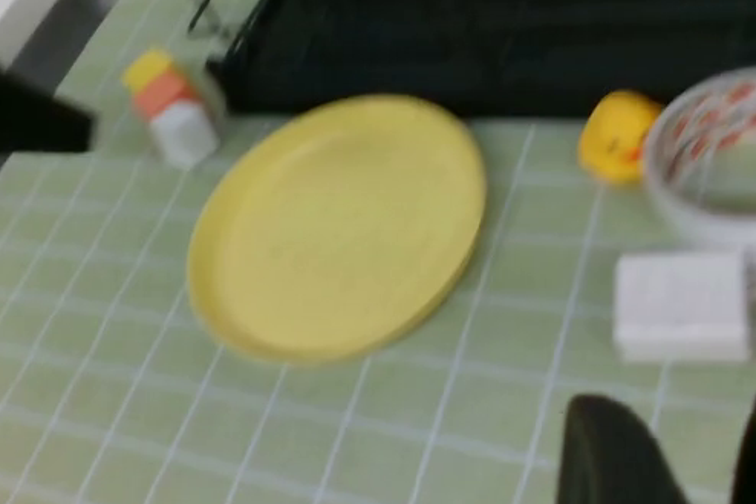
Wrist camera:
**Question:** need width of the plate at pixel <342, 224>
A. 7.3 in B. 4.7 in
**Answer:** A

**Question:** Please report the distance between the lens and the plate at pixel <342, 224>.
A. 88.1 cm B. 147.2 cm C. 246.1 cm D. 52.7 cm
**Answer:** D

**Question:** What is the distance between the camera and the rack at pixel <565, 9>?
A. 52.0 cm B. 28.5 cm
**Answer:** A

